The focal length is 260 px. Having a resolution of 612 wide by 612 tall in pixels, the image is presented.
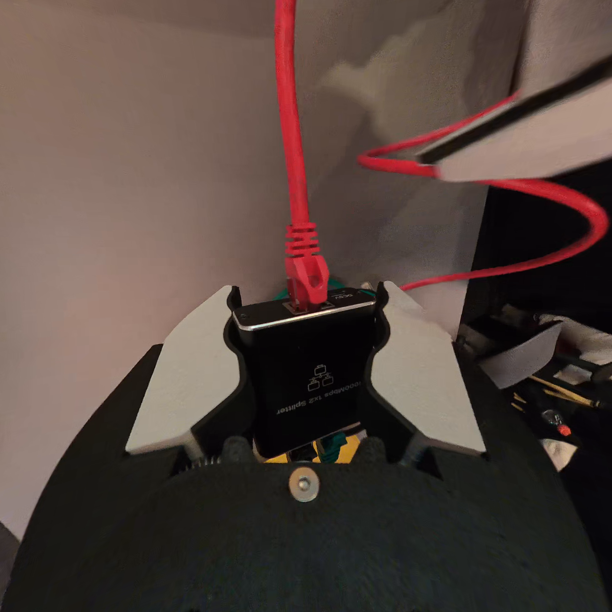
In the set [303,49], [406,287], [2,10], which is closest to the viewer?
[2,10]

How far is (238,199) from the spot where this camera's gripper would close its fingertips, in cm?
12.2

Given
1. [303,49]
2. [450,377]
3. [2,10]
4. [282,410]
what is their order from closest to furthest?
[450,377] < [282,410] < [2,10] < [303,49]

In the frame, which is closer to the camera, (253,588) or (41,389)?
(253,588)

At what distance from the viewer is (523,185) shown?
0.10m

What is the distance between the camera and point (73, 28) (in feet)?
0.49

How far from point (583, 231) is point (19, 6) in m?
0.50

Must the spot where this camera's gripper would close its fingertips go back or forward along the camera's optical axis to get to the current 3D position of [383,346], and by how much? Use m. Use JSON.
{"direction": "back", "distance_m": 0.057}

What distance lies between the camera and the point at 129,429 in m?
0.06

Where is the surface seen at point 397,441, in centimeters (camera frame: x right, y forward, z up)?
(2.3, 6.5, -3.4)

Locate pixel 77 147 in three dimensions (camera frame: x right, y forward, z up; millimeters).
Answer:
(-148, 167, 103)

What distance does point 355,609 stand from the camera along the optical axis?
0.118 ft

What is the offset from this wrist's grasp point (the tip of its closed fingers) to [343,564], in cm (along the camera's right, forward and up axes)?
(0.5, -10.3, -5.1)

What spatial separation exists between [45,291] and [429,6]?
15.23 inches

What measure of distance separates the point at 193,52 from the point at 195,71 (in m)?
0.01

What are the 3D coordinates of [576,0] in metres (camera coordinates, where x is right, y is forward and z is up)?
(0.084, 0.079, 0.094)

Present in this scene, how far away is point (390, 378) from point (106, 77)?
0.24 meters

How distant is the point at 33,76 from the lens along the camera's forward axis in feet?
0.49

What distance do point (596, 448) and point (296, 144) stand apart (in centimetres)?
137.4

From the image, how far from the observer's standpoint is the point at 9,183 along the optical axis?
16.0 cm

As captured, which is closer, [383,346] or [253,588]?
[253,588]

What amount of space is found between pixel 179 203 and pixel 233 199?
0.136 ft

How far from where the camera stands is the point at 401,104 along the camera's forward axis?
24.2 cm

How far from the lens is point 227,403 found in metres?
0.07

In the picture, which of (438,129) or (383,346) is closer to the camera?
(383,346)

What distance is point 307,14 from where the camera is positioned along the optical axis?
0.622 feet

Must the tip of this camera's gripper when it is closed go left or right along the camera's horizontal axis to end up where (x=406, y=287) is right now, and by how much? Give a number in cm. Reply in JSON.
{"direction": "right", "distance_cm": 13.0}
